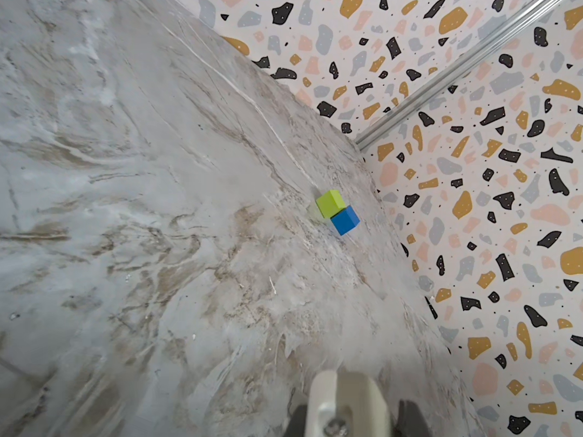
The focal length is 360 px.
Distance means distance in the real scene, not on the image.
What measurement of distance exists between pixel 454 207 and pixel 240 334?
657 millimetres

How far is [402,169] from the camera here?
89.4cm

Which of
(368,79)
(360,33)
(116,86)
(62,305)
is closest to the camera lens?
(62,305)

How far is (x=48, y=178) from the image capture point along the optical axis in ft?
0.855

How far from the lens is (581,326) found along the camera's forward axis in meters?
0.616

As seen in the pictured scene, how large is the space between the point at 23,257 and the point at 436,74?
2.841 ft

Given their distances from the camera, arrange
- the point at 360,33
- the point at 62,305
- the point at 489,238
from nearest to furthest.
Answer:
the point at 62,305
the point at 360,33
the point at 489,238

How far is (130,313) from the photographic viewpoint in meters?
0.253

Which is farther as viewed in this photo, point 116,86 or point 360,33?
point 360,33

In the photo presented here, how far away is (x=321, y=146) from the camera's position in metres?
0.700

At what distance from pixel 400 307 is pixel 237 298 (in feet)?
1.236

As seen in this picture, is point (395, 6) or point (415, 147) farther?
point (415, 147)

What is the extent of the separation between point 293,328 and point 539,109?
0.726 meters

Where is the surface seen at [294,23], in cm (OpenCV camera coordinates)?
(1.1, -31.9, 64.7)

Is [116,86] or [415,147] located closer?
[116,86]

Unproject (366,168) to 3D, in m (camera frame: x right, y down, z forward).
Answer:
(0.190, -0.114, 0.876)

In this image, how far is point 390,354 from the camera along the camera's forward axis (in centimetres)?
49.3

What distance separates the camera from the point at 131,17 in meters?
0.425

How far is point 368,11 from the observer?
26.06 inches

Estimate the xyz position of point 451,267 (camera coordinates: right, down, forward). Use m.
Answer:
(0.369, 0.107, 0.782)

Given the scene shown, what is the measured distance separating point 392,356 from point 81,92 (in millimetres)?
445

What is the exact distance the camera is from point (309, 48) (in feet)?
2.280

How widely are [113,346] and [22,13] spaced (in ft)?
0.816
